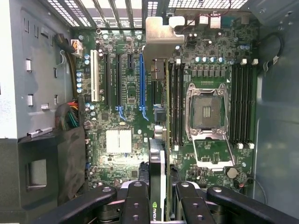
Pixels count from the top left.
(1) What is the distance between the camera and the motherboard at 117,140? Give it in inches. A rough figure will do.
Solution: 13 inches
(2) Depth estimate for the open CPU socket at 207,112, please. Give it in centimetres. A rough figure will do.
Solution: 33 centimetres
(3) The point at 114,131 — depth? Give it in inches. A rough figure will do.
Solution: 13 inches
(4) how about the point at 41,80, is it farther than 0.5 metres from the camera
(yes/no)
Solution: No
